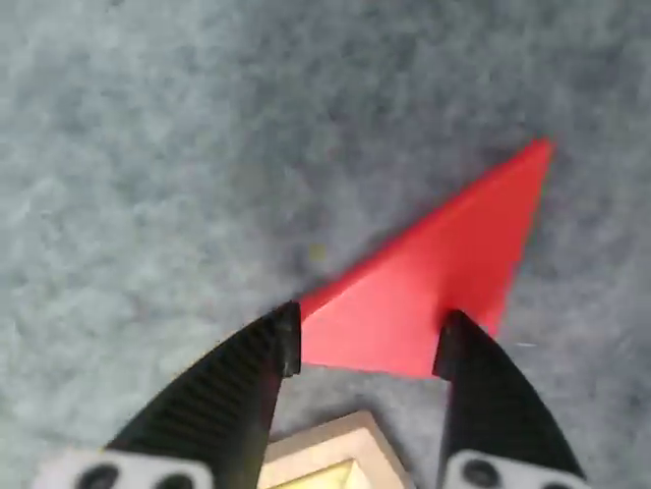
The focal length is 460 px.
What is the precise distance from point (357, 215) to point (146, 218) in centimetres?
5.8

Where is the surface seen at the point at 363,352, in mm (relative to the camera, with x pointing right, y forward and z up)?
(8, 130, -31)

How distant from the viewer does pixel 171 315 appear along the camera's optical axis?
137mm

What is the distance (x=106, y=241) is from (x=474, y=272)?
10.2 centimetres

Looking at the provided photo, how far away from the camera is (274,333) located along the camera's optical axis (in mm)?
112

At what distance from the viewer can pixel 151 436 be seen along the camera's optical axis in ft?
0.264

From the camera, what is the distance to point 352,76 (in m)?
0.109

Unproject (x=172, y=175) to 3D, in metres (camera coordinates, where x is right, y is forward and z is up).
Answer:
(-0.043, 0.122, 0.018)

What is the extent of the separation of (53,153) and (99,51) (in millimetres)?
31

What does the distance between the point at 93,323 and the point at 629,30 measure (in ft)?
0.527

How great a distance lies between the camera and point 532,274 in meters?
0.122

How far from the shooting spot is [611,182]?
0.366 feet

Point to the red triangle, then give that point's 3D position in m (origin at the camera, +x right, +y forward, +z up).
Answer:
(427,275), at (0.024, 0.120, -0.008)

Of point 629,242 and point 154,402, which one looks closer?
point 154,402

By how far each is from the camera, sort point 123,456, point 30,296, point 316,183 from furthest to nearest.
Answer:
1. point 30,296
2. point 316,183
3. point 123,456

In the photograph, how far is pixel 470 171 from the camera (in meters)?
0.114

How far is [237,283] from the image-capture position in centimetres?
13.1
